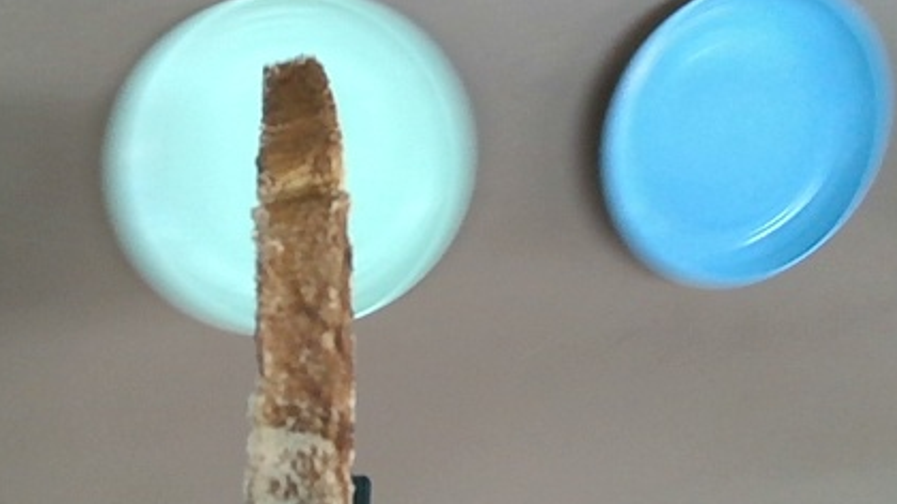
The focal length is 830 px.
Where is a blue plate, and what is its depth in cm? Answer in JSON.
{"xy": [748, 118], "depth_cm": 53.7}
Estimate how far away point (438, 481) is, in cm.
57.3
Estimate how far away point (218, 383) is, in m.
0.521
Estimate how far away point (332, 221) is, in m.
0.130
